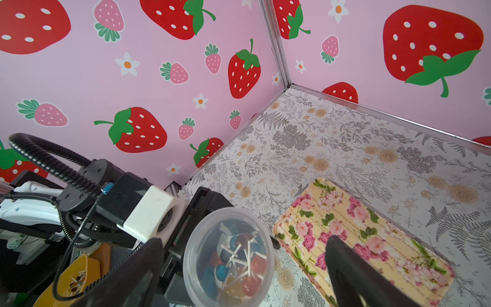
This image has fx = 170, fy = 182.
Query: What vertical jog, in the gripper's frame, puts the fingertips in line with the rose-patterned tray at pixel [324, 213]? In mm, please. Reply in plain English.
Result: Move the gripper 262 millimetres down.
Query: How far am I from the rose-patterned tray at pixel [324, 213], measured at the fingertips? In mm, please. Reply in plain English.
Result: It measures 444 millimetres.
